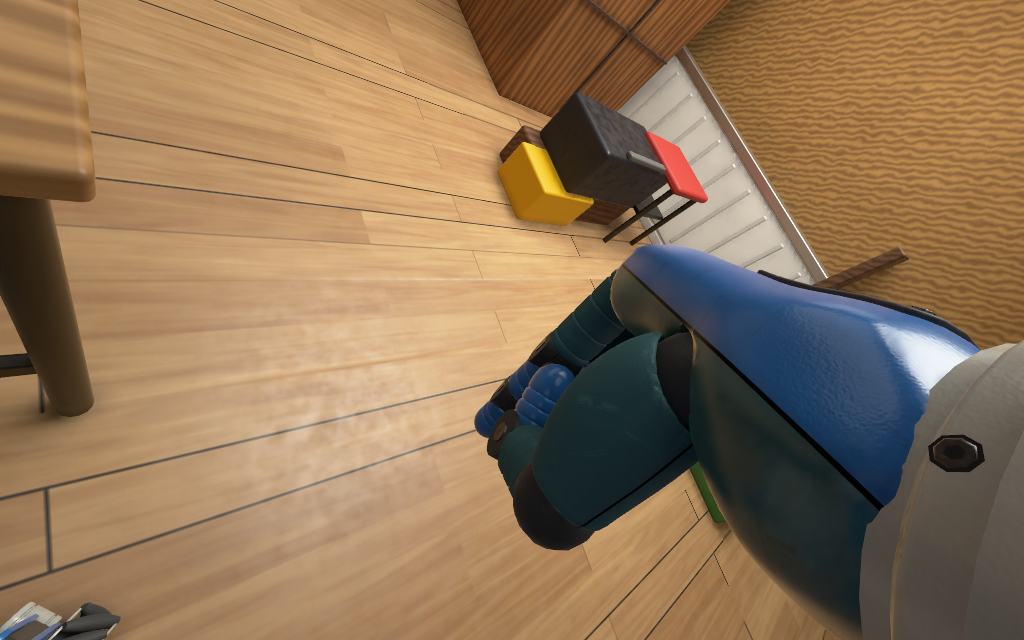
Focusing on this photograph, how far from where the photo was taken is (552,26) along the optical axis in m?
2.164

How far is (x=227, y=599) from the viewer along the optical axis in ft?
2.656

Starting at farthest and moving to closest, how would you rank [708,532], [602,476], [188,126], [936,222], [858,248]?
[858,248] → [936,222] → [708,532] → [188,126] → [602,476]

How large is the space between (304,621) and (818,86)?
3.348 m

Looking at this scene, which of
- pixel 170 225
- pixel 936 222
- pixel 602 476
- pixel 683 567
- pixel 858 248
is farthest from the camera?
pixel 858 248

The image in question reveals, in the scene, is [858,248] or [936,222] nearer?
[936,222]

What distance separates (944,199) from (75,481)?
3.372 metres

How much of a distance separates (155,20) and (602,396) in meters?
1.871

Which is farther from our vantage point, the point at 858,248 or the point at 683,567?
the point at 858,248

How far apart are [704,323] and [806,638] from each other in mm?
2845

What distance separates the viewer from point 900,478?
46 millimetres

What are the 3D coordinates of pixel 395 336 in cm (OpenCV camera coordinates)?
(-37.0, 5.2, 130.4)

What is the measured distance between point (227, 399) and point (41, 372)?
0.354 metres

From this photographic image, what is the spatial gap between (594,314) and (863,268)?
94.44 inches

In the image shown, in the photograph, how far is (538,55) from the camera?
2301 millimetres

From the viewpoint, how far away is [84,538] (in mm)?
730

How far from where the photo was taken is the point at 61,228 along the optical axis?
89.9 cm

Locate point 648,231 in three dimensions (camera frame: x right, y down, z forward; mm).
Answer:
(872, -566, 2622)

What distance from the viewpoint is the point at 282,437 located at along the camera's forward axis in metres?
0.989

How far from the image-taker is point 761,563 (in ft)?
0.201

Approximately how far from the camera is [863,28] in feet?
7.317

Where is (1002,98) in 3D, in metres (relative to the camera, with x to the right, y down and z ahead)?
(2.282, -1.030, 1.909)

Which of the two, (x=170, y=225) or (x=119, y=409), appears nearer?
(x=119, y=409)
